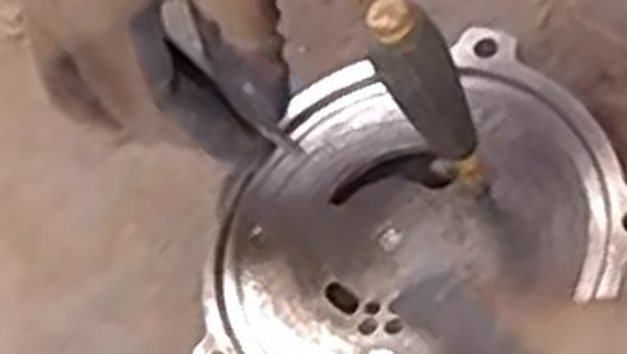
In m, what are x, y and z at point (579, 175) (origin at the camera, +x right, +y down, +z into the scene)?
(0.098, -0.001, 0.473)

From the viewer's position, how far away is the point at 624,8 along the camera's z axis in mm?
578

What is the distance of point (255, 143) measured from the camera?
1.521 ft

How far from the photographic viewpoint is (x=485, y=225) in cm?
47.8

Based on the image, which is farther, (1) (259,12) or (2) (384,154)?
(2) (384,154)

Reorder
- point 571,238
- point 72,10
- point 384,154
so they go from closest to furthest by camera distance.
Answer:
1. point 72,10
2. point 571,238
3. point 384,154

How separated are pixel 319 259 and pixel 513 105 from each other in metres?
0.095

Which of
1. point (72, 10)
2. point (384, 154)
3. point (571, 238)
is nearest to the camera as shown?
point (72, 10)

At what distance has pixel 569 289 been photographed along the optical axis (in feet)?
1.486

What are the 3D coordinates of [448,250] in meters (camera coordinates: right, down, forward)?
(0.050, 0.027, 0.478)

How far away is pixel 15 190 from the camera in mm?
578

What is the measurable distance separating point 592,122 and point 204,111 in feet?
0.477

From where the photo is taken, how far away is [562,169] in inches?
18.80

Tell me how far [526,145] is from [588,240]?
48mm

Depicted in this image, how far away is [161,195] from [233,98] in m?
0.128

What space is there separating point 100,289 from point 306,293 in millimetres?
114

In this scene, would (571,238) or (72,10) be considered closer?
(72,10)

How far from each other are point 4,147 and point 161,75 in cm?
17.1

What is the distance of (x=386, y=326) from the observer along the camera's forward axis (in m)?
0.471

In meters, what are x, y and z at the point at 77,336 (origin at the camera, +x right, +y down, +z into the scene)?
(-0.098, 0.066, 0.557)

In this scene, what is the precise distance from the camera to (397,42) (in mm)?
380

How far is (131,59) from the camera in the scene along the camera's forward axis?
0.428 meters

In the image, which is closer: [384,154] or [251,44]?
[251,44]
